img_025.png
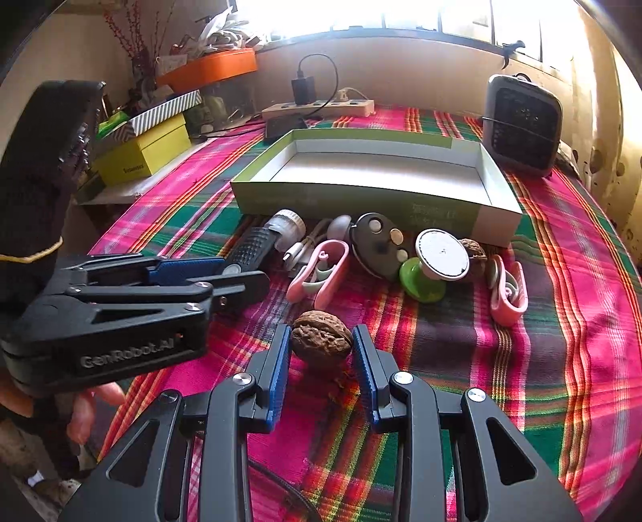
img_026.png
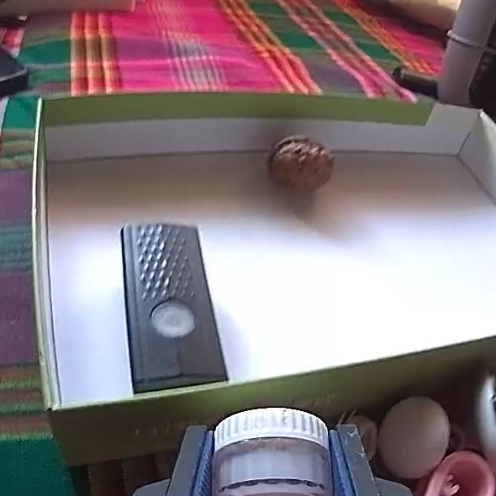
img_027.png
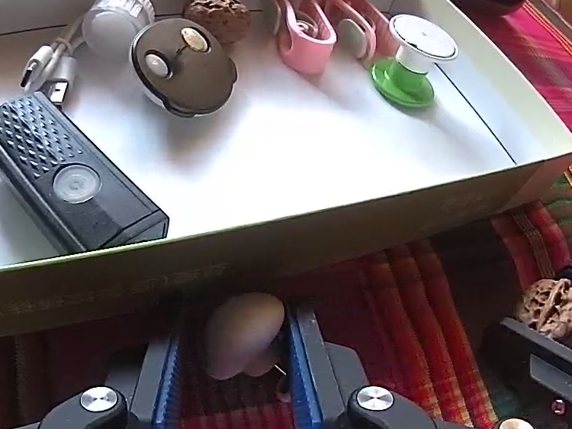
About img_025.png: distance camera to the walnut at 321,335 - 4.2 in
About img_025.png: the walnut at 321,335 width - 1.2 in
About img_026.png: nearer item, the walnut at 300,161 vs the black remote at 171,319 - the black remote
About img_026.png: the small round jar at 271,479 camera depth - 4.1 in
